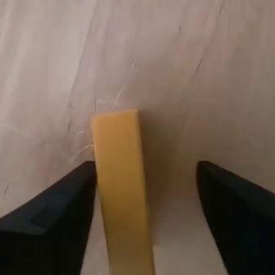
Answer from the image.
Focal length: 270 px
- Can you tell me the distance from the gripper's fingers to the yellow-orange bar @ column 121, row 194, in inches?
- About 1.1 inches from the yellow-orange bar @ column 121, row 194.
